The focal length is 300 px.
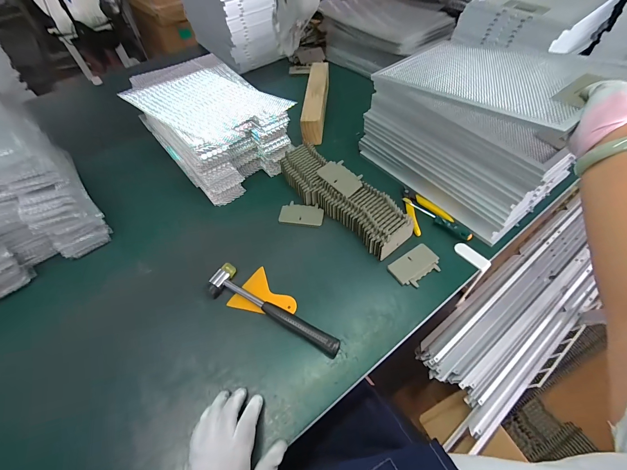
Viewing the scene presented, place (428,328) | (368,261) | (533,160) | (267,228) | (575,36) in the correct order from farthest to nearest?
1. (575,36)
2. (428,328)
3. (267,228)
4. (368,261)
5. (533,160)

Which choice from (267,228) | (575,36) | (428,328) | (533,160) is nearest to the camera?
(533,160)

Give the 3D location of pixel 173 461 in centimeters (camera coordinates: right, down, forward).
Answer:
(-17.4, 28.1, 36.7)

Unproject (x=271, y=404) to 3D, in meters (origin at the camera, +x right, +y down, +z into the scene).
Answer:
(-0.058, 0.233, 0.406)

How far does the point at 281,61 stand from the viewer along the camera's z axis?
0.981m

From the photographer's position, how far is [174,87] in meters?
0.658

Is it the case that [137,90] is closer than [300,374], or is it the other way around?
[300,374]

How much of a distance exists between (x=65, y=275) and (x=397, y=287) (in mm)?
597

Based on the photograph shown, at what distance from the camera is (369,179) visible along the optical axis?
646 mm

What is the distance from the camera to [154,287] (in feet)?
1.662

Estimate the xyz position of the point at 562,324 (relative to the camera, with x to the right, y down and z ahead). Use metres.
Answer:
(0.510, 0.182, 0.605)

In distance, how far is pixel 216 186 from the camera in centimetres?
58.7

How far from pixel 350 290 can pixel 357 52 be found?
2.383ft

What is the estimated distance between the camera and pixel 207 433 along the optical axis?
1.181 feet

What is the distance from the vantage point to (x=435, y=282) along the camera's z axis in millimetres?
497

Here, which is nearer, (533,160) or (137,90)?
(533,160)

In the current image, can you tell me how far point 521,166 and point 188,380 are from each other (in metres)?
0.573

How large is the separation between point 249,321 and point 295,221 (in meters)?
0.210

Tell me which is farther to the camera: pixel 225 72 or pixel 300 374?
pixel 225 72

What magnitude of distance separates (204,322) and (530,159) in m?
0.545

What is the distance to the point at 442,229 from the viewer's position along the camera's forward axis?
54.4 centimetres

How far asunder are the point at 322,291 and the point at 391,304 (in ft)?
0.379

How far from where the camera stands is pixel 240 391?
1.320ft
